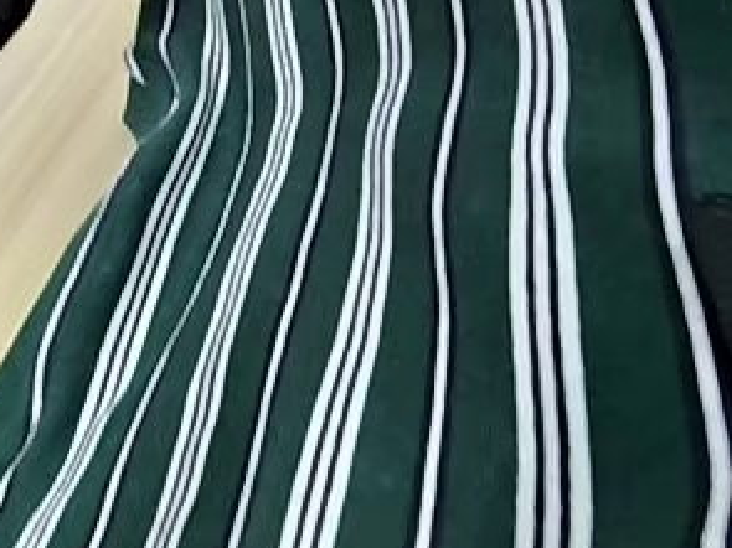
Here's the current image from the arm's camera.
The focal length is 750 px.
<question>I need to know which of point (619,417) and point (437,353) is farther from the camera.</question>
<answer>point (437,353)</answer>
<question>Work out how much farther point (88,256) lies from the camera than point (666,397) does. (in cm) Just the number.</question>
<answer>12</answer>
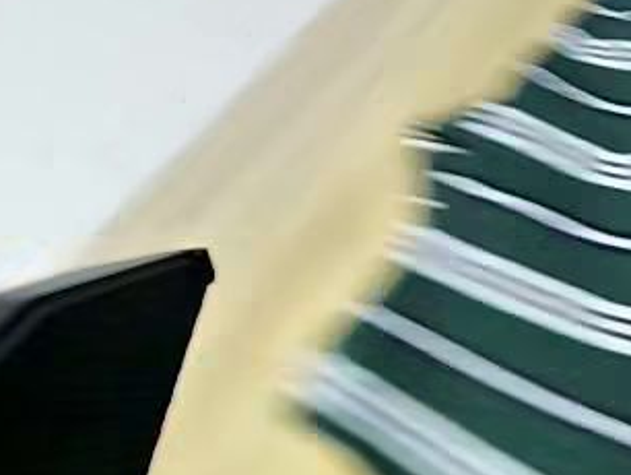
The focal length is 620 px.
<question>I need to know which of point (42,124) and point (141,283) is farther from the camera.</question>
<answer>point (42,124)</answer>
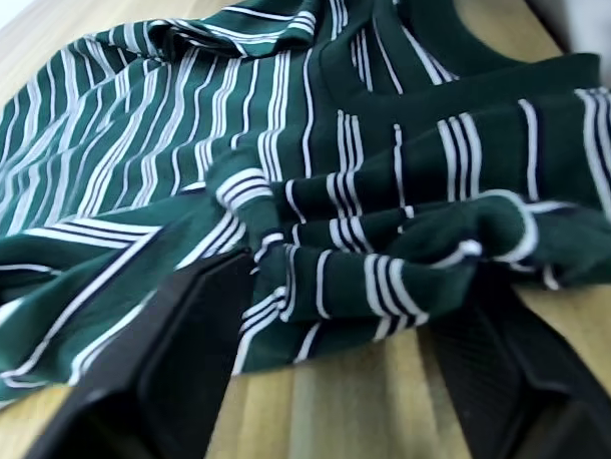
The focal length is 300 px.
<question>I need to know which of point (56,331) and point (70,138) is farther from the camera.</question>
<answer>point (70,138)</answer>
